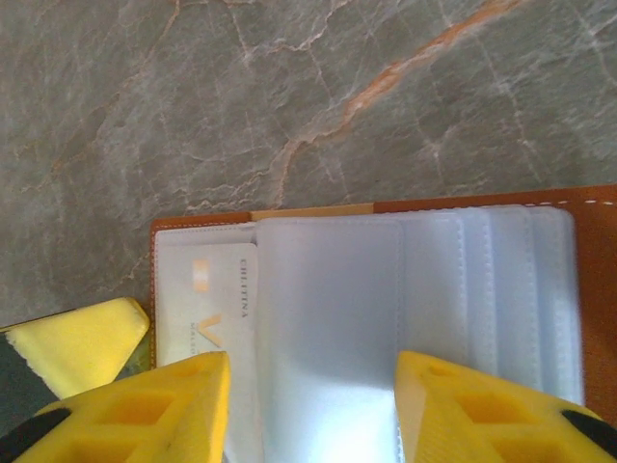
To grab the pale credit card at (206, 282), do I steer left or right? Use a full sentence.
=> To bring the tool in line with the pale credit card at (206, 282), nudge it left.
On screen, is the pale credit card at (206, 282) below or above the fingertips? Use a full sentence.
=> In the picture, the pale credit card at (206, 282) is above the fingertips.
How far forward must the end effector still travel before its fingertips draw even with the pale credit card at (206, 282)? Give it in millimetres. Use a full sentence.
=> Depth-wise, along the approach, the pale credit card at (206, 282) lies in front of the fingers by 39 millimetres.
